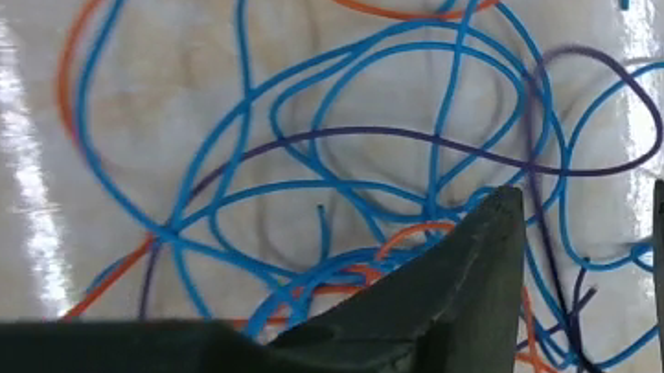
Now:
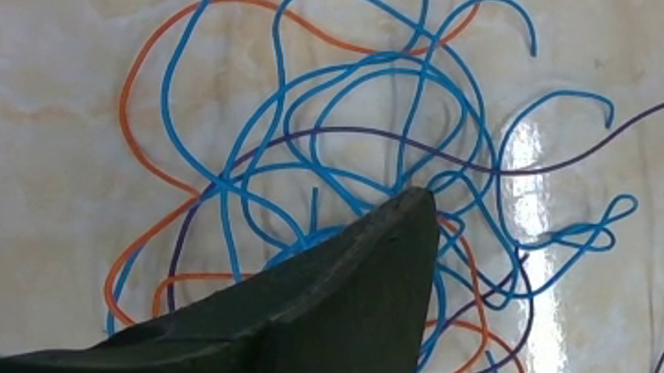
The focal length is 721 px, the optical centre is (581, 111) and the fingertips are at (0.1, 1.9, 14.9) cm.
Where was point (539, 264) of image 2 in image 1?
[615, 287]
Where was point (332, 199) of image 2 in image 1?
[348, 217]
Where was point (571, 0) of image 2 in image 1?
out of view
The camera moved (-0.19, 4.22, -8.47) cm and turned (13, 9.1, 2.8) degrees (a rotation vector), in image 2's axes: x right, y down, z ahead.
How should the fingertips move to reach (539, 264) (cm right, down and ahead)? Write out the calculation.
Match in image 1: (615, 287)
Lens distortion: small
Corrected for the turn = (615, 287) rotated by (-13, -9.1, -2.8) degrees = (511, 476)
Shift in y = 476 - 264 = 212 px
Pixels from centre = 476 - 111 = 365 px
Depth = (focal length · move down - pixels from centre · move ahead) / shift = (721 · 4.22 - 365 · (-8.47)) / 212 = (3042.62 - (-3091.55)) / 212 = 6134.17 / 212 = 28.9 cm
Right of the camera = (x - centre x) · depth / focal length = (539 - 581) · 28.9 / 721 = -1.7 cm
Down from the camera = (y - centre y) · depth / focal length = (264 - 111) · 28.9 / 721 = 6.1 cm
From the fingertips = (right, down, depth) - fingertips = (-1.7, 6.1, 28.9) - (0.1, 1.9, 14.9) = (-1.8, 4.2, 14.0) cm
Between the fingers? no
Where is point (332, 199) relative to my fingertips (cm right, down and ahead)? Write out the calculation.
Match in image 1: (348, 217)
Lens distortion: small
Corrected for the turn = (348, 217) rotated by (-13, -9.1, -2.8) degrees = (203, 424)
Shift in y = 424 - 199 = 225 px
Pixels from centre = 424 - 111 = 313 px
Depth = (focal length · move down - pixels from centre · move ahead) / shift = (721 · 4.22 - 313 · (-8.47)) / 225 = (3042.62 - (-2651.11)) / 225 = 5693.73 / 225 = 25.3 cm
Right of the camera = (x - centre x) · depth / focal length = (332 - 581) · 25.3 / 721 = -8.7 cm
Down from the camera = (y - centre y) · depth / focal length = (199 - 111) · 25.3 / 721 = 3.1 cm
From the fingertips = (right, down, depth) - fingertips = (-8.7, 3.1, 25.3) - (0.1, 1.9, 14.9) = (-8.8, 1.2, 10.4) cm
Between the fingers? no
